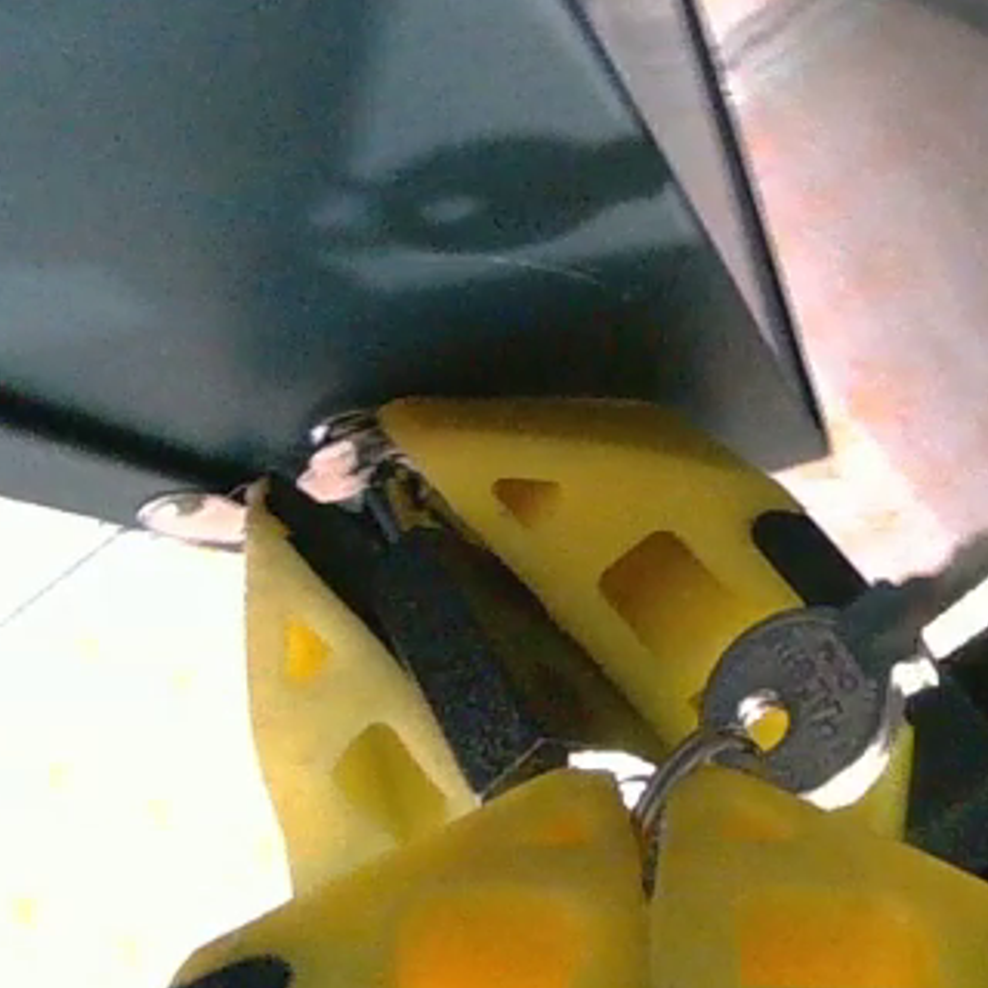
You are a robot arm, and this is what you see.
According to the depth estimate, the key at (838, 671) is 103 mm from the camera.
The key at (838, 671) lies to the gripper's right.
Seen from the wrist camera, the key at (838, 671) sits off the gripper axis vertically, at 4 mm up.
